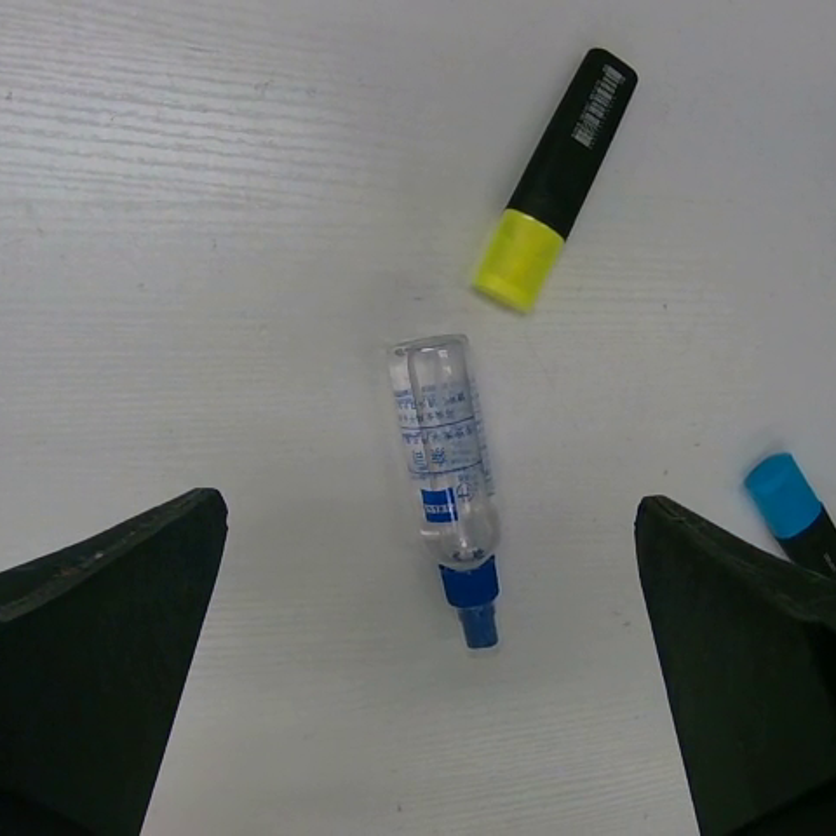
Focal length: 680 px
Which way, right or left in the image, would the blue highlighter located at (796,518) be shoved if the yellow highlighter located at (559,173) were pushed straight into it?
right

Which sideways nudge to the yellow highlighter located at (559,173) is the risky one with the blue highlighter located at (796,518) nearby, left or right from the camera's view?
right

